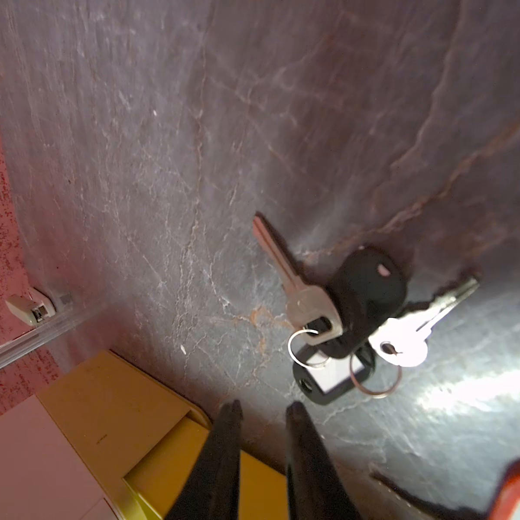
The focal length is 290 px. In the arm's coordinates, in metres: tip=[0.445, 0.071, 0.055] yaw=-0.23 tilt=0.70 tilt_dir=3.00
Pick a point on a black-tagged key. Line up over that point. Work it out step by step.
Black-tagged key: at (366, 287)
Going straight down, the gripper lands at: (317, 351)
Error right in the image ≈ 0.013 m
Error up in the image ≈ 0.035 m
Image right, in the arm's axes = (cos(yaw), sin(yaw)) = (cos(-0.23), sin(-0.23)) = (0.974, -0.228)
Image up, in the arm's axes = (-sin(yaw), cos(yaw)) = (0.228, 0.974)
Move = error right · image right + error up · image up = 0.013 · (0.974, -0.228) + 0.035 · (0.228, 0.974) = (0.021, 0.031) m
Target = tip + move = (0.445, 0.071) + (0.021, 0.031) = (0.466, 0.102) m
Length of the move = √(0.021² + 0.031²) = 0.037 m
Lined up already (within 0.02 m)? 0.037 ≥ 0.02, so no
